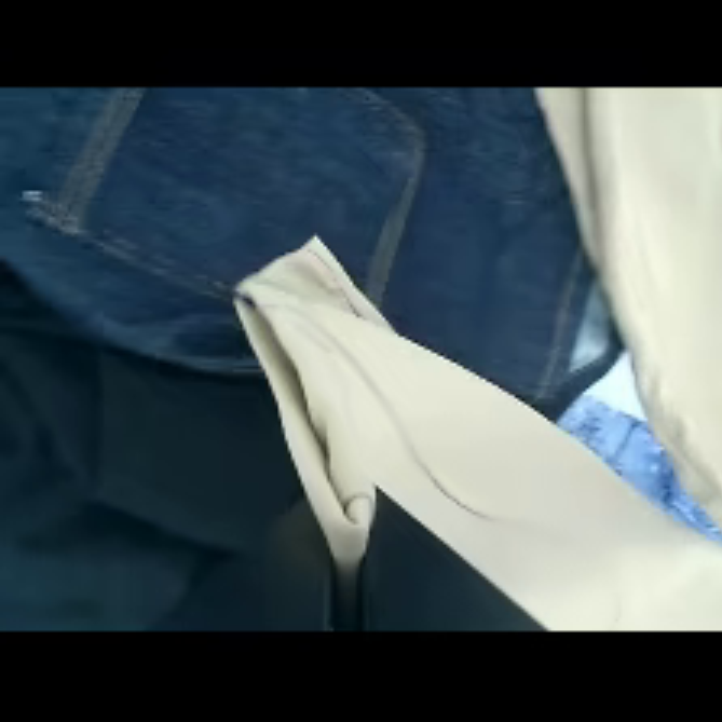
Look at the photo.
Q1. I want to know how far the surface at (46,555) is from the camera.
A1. 302 mm

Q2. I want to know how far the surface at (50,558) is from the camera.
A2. 302 mm

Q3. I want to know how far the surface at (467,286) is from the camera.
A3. 398 mm

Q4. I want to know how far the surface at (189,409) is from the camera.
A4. 328 mm

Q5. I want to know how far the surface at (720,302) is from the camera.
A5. 462 mm

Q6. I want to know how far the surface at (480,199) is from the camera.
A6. 406 mm

